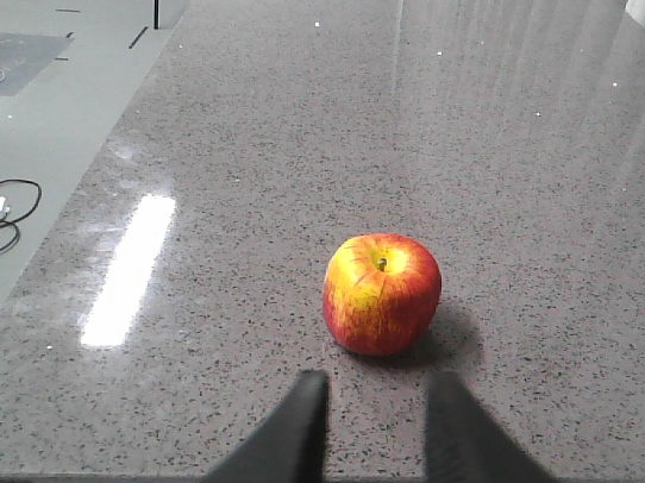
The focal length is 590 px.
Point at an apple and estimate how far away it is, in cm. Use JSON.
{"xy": [382, 288], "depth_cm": 32.4}
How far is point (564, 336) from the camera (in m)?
0.39
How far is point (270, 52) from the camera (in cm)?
71.8
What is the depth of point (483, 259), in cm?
44.9
